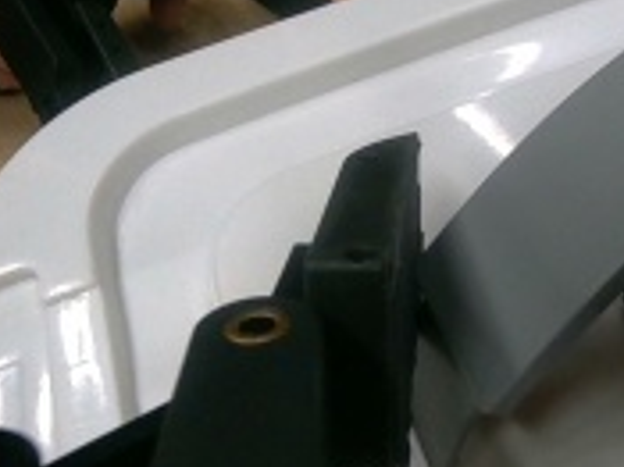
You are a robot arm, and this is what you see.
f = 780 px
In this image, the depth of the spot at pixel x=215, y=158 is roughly 18 cm.
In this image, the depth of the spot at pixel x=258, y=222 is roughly 16 cm.
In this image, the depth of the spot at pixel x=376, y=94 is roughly 18 cm.
